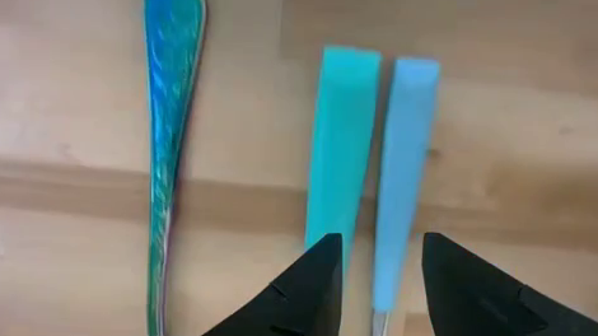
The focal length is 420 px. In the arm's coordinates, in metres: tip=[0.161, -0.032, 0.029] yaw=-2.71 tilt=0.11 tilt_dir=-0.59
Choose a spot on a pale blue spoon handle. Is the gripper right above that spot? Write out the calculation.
Pale blue spoon handle: at (396, 176)
Going straight down, the gripper lands at: (391, 212)
Offset right in the image ≈ 0.001 m
Offset up in the image ≈ 0.013 m
Image right, in the arm's axes = (cos(yaw), sin(yaw)) = (cos(-2.71), sin(-2.71)) = (-0.908, -0.418)
Image up, in the arm's axes = (-sin(yaw), cos(yaw)) = (0.418, -0.908)
Move = offset right · image right + offset up · image up = 0.001 · (-0.908, -0.418) + 0.013 · (0.418, -0.908) = (0.005, -0.012) m
New position = tip + move = (0.161, -0.032) + (0.005, -0.012) = (0.166, -0.044) m
Distance to move = √(0.005² + (-0.012)²) = 0.013 m
Lined up (within 0.02 m)? 0.013 < 0.02, so yes
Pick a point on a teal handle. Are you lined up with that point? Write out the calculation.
Teal handle: at (345, 149)
Going straight down, the gripper lands at: (391, 212)
Offset right in the image ≈ -0.015 m
Offset up in the image ≈ 0.021 m
Image right, in the arm's axes = (cos(yaw), sin(yaw)) = (cos(-2.71), sin(-2.71)) = (-0.908, -0.418)
Image up, in the arm's axes = (-sin(yaw), cos(yaw)) = (0.418, -0.908)
Move = offset right · image right + offset up · image up = -0.015 · (-0.908, -0.418) + 0.021 · (0.418, -0.908) = (0.022, -0.013) m
New position = tip + move = (0.161, -0.032) + (0.022, -0.013) = (0.183, -0.045) m
Distance to move = √(0.022² + (-0.013)²) = 0.026 m
Lined up (within 0.02 m)? 0.026 ≥ 0.02, so no
